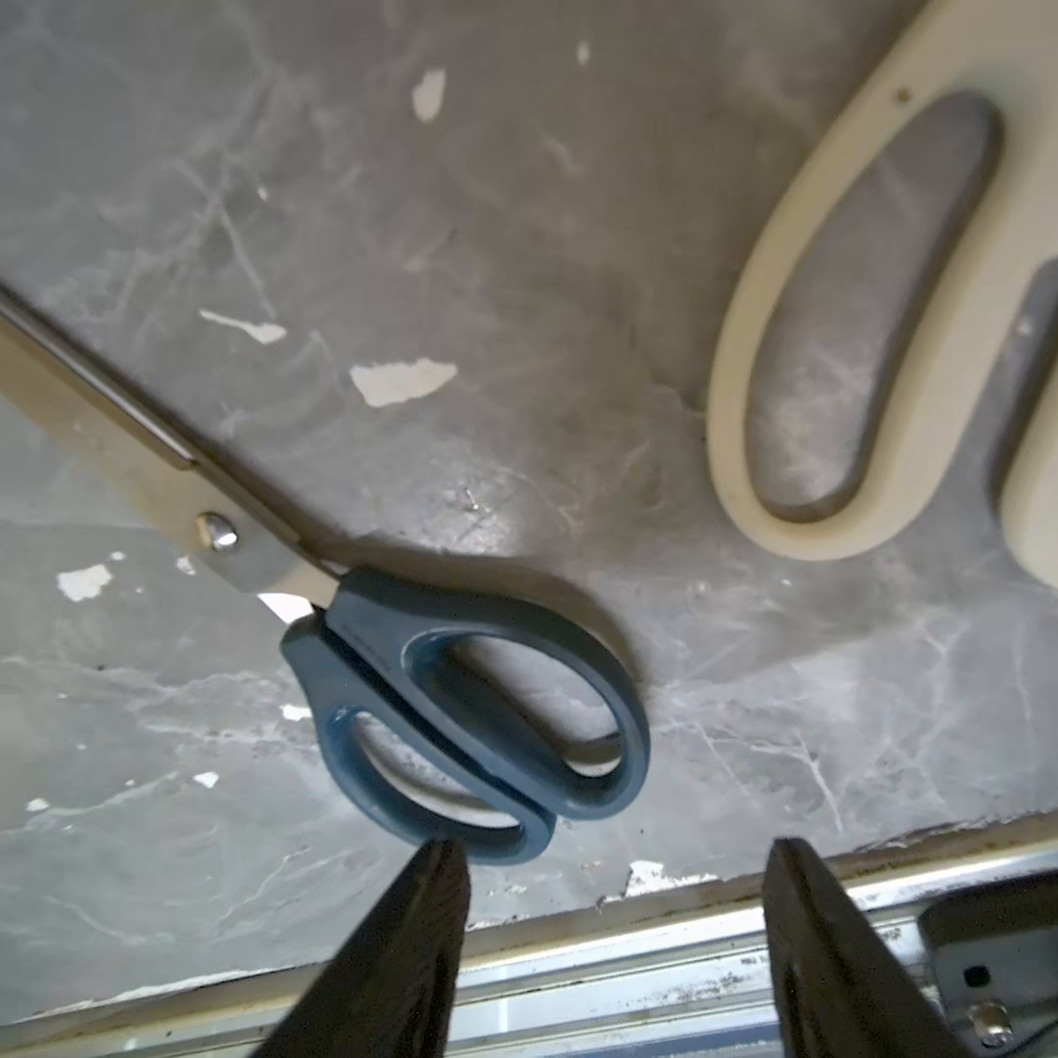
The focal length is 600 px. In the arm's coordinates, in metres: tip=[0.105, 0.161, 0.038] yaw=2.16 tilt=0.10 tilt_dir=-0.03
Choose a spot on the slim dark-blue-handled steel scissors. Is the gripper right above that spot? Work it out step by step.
Slim dark-blue-handled steel scissors: at (377, 629)
Spot straight below the gripper: (611, 718)
Error right in the picture: about -0.044 m
Error up in the picture: about 0.020 m
Picture right, in the arm's axes = (cos(yaw), sin(yaw)) = (cos(2.16), sin(2.16)) = (-0.556, 0.831)
Picture up, in the arm's axes = (-sin(yaw), cos(yaw)) = (-0.831, -0.556)
Move = error right * picture right + error up * picture up = -0.044 * (-0.556, 0.831) + 0.020 * (-0.831, -0.556) = (0.008, -0.048) m
Target = tip + move = (0.105, 0.161) + (0.008, -0.048) = (0.113, 0.113) m
Length of the move = sqrt(0.008^2 + (-0.048)^2) = 0.049 m
Lined up (within 0.02 m)? 0.049 >= 0.02, so no
